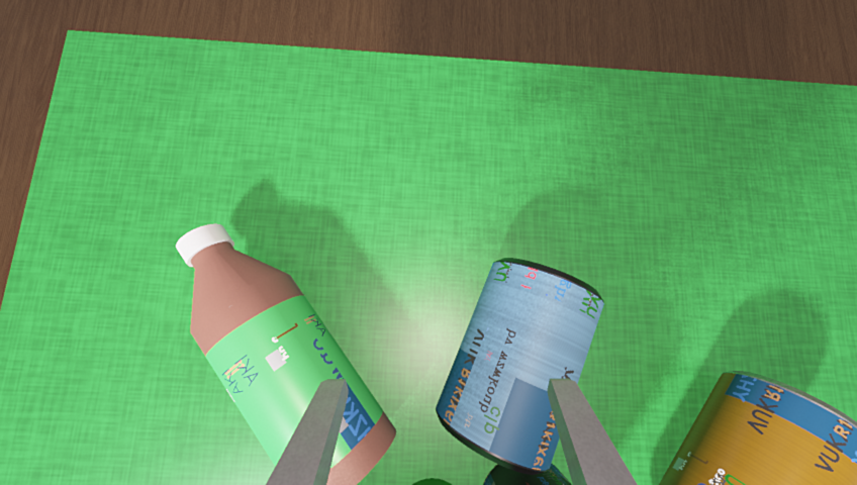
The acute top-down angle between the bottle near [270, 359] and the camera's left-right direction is 54 deg.
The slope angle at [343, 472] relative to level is 11 deg.
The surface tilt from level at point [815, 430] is 26 deg.
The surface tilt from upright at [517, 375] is 77 deg.
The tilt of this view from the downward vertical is 10 deg.
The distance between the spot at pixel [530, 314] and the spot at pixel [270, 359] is 15 centimeters.
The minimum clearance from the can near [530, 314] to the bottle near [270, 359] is 3 centimeters.
